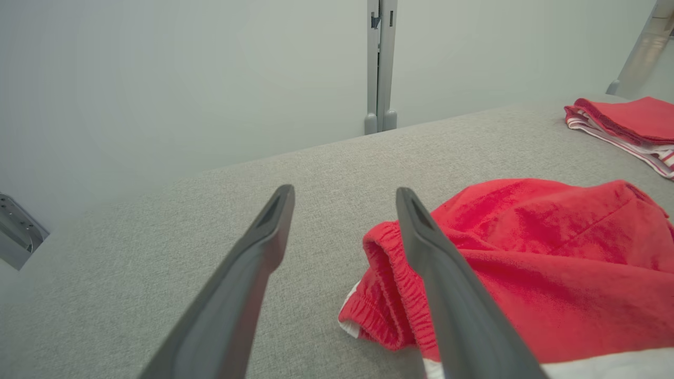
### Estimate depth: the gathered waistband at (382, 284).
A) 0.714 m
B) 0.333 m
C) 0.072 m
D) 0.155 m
D

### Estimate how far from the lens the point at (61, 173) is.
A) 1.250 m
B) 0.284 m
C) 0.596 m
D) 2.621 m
C

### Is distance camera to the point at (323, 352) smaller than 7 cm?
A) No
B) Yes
A

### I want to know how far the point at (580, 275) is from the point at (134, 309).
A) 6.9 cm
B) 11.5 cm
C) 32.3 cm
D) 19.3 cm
C

